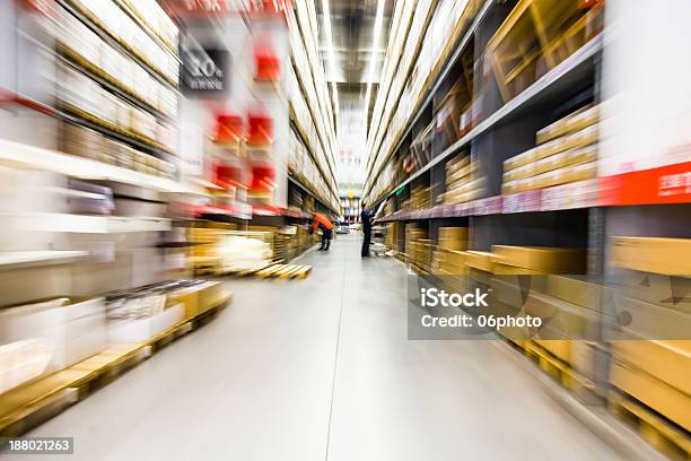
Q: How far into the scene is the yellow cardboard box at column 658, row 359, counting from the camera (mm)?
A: approx. 1363 mm
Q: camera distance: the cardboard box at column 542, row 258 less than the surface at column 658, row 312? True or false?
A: false
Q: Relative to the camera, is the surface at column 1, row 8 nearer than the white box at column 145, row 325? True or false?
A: false
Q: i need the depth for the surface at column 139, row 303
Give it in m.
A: approx. 2.119 m
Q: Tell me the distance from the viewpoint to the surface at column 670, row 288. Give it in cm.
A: approx. 139.4 cm
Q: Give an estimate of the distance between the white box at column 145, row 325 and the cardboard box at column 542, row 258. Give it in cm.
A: approx. 252.6 cm
